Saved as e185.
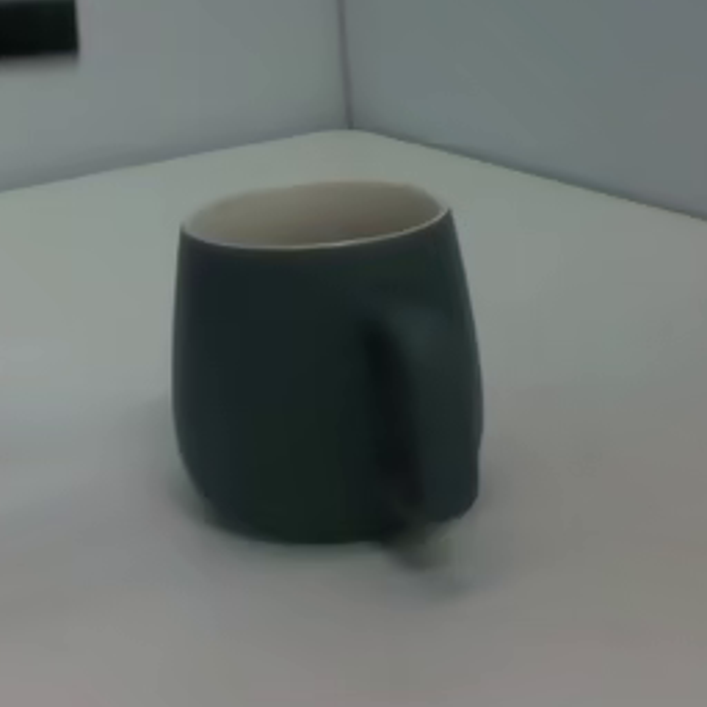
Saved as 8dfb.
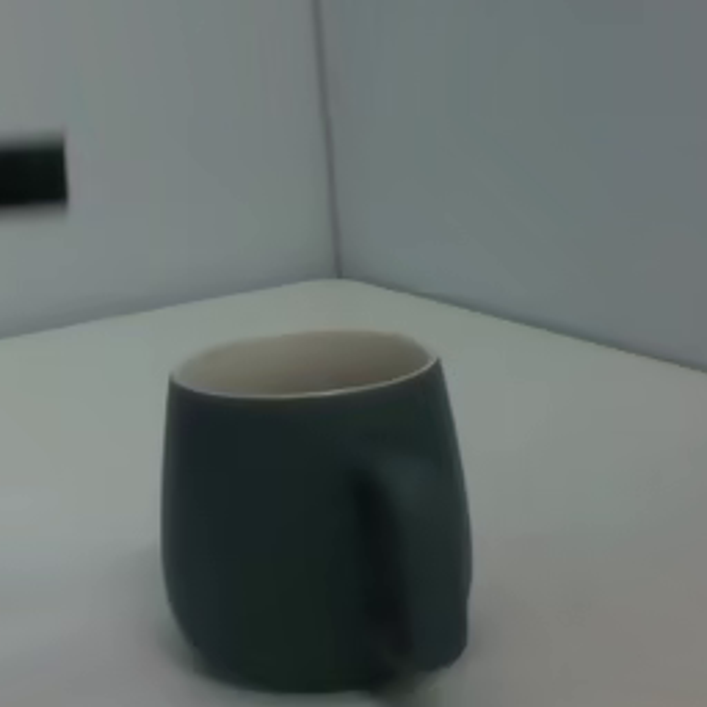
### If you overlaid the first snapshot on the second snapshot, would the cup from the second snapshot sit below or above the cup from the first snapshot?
Below.

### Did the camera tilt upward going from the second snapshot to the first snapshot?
No.

